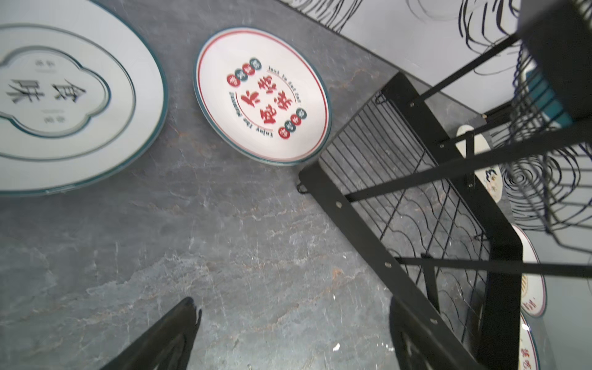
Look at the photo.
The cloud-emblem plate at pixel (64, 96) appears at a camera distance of 8 inches.
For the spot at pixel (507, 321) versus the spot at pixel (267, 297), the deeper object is the spot at pixel (507, 321).
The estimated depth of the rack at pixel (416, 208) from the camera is 14 inches.
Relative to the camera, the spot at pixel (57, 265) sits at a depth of 7 inches.
